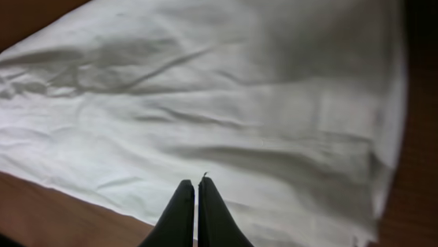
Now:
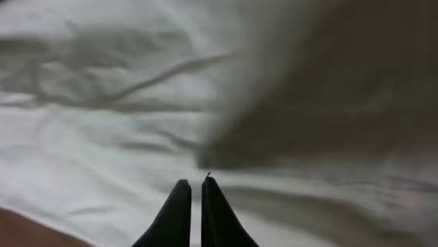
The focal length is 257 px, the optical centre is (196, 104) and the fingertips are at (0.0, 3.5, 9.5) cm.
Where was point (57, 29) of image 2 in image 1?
[89, 41]
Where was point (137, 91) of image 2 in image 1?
[144, 80]
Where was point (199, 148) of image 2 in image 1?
[189, 118]
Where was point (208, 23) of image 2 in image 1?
[190, 31]
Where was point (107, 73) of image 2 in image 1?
[124, 69]
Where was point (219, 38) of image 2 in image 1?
[197, 40]
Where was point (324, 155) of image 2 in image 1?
[276, 117]
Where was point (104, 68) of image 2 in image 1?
[122, 66]
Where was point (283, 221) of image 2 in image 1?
[252, 171]
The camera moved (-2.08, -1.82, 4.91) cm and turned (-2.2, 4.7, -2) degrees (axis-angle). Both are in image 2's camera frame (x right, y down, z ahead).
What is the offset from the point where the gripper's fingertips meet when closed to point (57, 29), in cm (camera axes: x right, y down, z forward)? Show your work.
In image 1: (89, 41)
Lens distortion: small
Corrected for the turn = (89, 41) rotated by (2.2, -4.7, 2) degrees = (65, 23)
Shift in x = 65 - 57 = 8 px, too small to triangulate
Depth ~ 13.5 cm
Right of the camera = (x - centre x) * depth / focal length = (57 - 196) * 13.5 / 257 = -7.3 cm
Down from the camera = (y - centre y) * depth / focal length = (29 - 104) * 13.5 / 257 = -3.9 cm
Offset = (right, down, depth) - fingertips = (-7.3, -3.9, 13.5) - (0.0, 3.5, 9.5) = (-7.3, -7.4, 4.0) cm
Would the fingertips close on that exact spot? no
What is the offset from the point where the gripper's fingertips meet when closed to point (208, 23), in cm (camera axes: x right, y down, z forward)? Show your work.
In image 1: (190, 31)
Lens distortion: small
Corrected for the turn = (190, 31) rotated by (2.2, -4.7, 2) degrees = (171, 19)
Shift in x = 171 - 208 = -37 px
Pixels from centre = 171 - 196 = -25 px
Depth = (focal length * move right - pixels from centre * move ahead) / shift = (257 * (-2.08) - (-25) * 4.91) / (-37) = (-534.56 - (-122.75)) / (-37) = -411.81 / (-37) = 11.1 cm
Right of the camera = (x - centre x) * depth / focal length = (208 - 196) * 11.1 / 257 = 0.5 cm
Down from the camera = (y - centre y) * depth / focal length = (23 - 104) * 11.1 / 257 = -3.5 cm
Offset = (right, down, depth) - fingertips = (0.5, -3.5, 11.1) - (0.0, 3.5, 9.5) = (0.5, -7.0, 1.6) cm
Would the fingertips close on that exact spot? no
